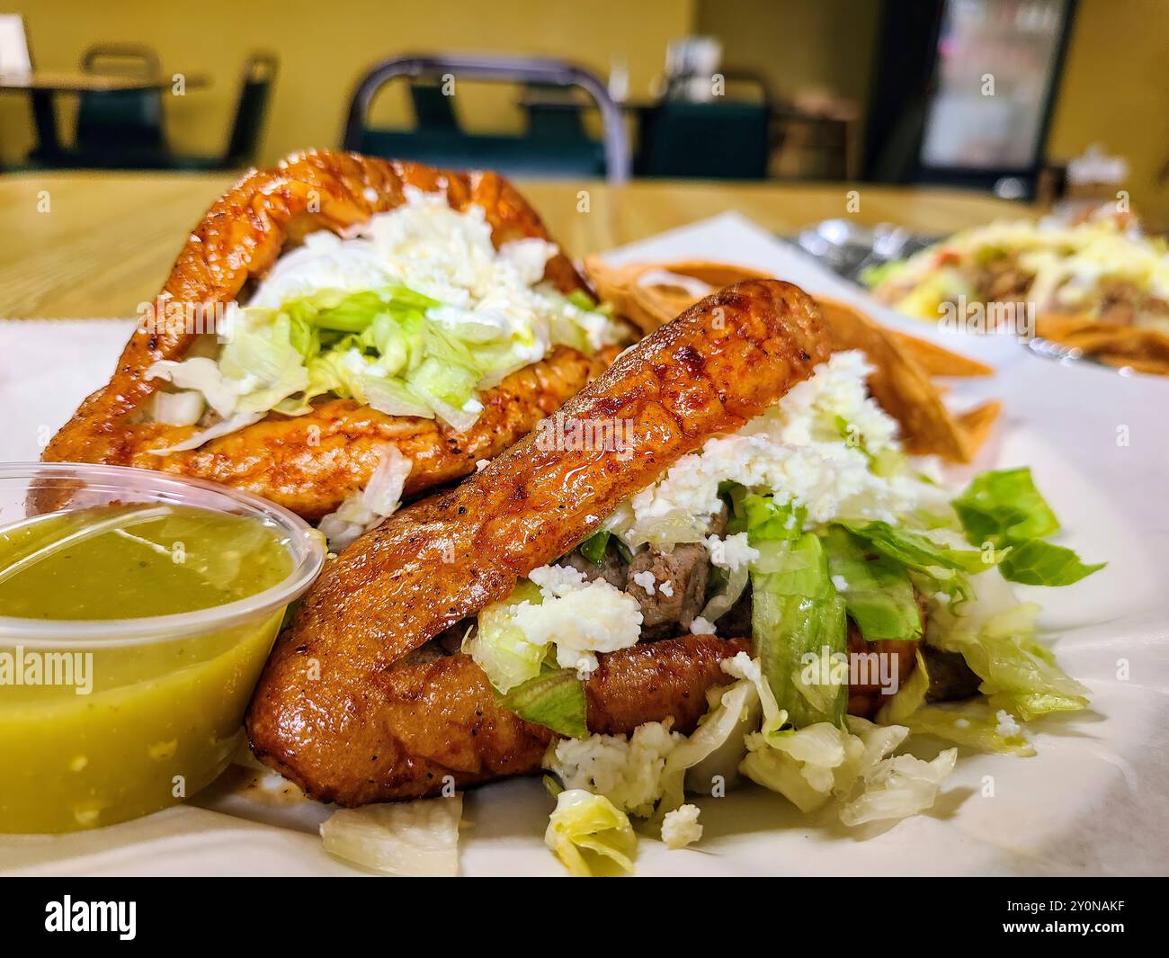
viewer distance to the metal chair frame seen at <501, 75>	70.9 inches
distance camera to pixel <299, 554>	26.7 inches
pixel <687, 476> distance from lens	27.9 inches
